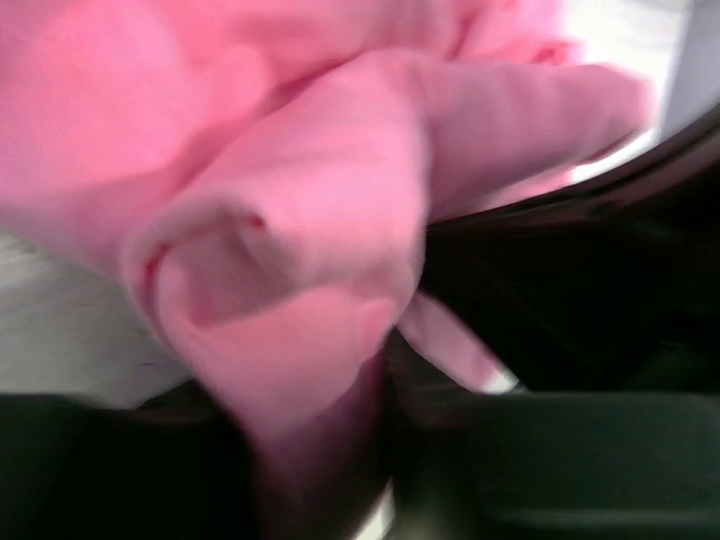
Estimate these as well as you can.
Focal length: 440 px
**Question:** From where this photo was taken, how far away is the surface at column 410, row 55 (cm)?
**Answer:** 13.6 centimetres, roughly.

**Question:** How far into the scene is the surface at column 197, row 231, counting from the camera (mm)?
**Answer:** Somewhere near 82 millimetres.

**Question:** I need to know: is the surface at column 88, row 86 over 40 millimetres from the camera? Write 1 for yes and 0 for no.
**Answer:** 1

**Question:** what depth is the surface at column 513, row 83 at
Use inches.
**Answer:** Estimated at 5.7 inches.

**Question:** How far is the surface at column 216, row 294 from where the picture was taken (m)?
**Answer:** It's roughly 0.084 metres from the lens.

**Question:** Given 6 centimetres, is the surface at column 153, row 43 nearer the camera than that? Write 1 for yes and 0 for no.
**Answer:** 0

